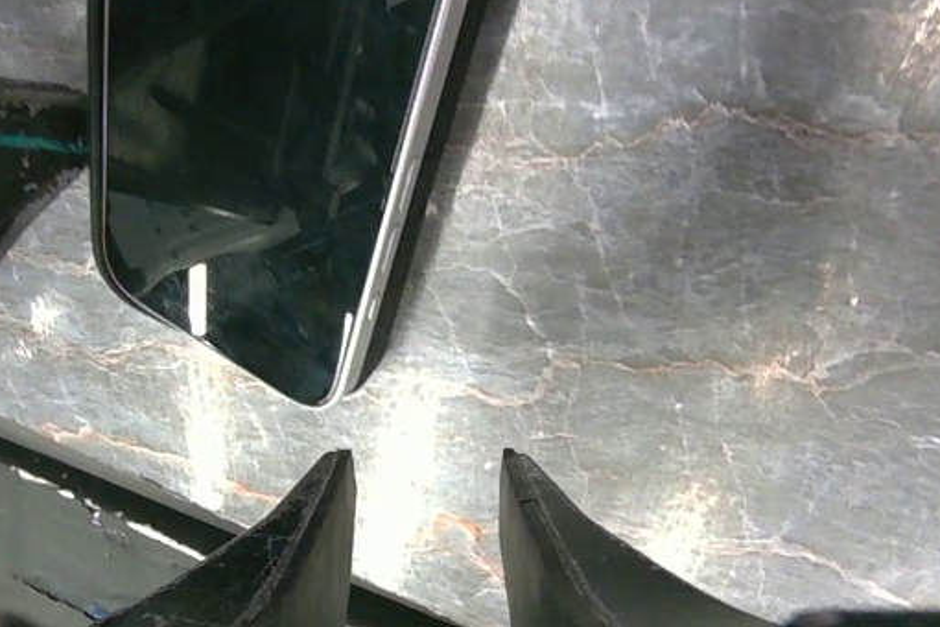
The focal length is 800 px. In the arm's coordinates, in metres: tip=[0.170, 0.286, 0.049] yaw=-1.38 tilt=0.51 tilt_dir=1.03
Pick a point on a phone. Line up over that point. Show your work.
Phone: at (275, 39)
Going straight down, the gripper lands at: (495, 369)
Error right in the picture ~ -0.040 m
Error up in the picture ~ 0.070 m
Picture right, in the arm's axes = (cos(yaw), sin(yaw)) = (cos(-1.38), sin(-1.38)) = (0.190, -0.982)
Picture up, in the arm's axes = (-sin(yaw), cos(yaw)) = (0.982, 0.190)
Move = error right * picture right + error up * picture up = -0.040 * (0.190, -0.982) + 0.070 * (0.982, 0.190) = (0.061, 0.053) m
Goal = tip + move = (0.170, 0.286) + (0.061, 0.053) = (0.231, 0.339) m
Length of the move = sqrt(0.061**2 + 0.053**2) = 0.081 m
Lined up already (within 0.02 m)? 0.081 >= 0.02, so no
